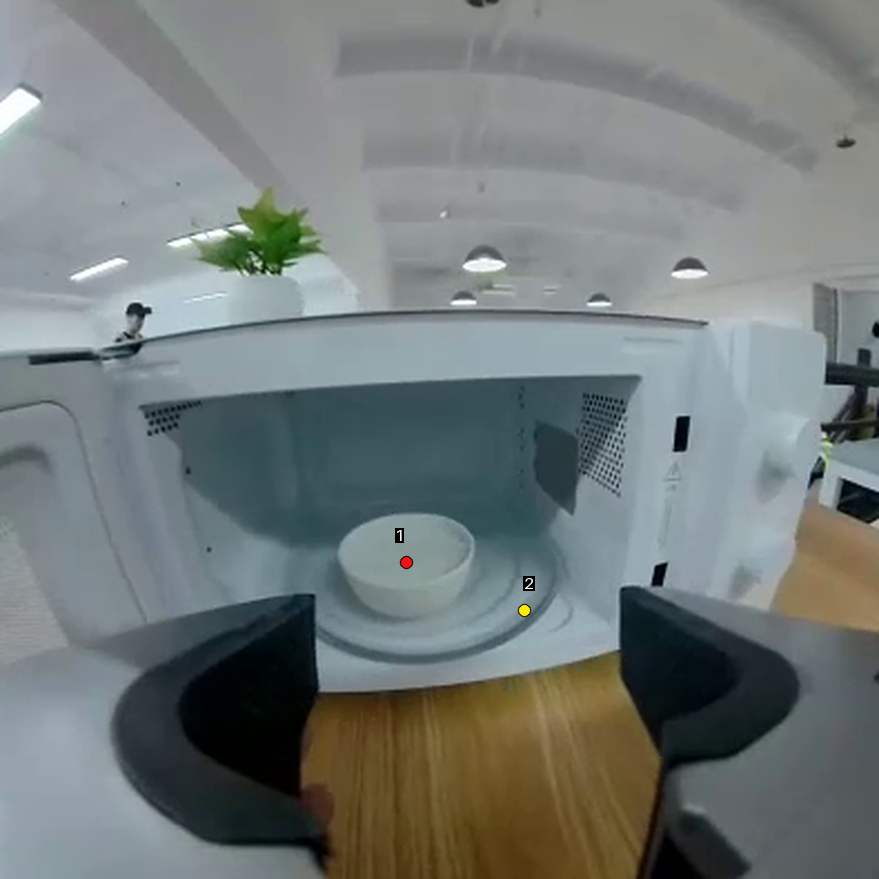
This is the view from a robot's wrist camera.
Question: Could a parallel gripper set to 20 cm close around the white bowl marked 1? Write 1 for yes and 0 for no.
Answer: 1

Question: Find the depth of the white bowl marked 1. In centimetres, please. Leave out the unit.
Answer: 23.3

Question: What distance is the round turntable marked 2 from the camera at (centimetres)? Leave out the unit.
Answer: 23.4

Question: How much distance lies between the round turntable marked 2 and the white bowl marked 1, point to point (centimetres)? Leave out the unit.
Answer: 9.6

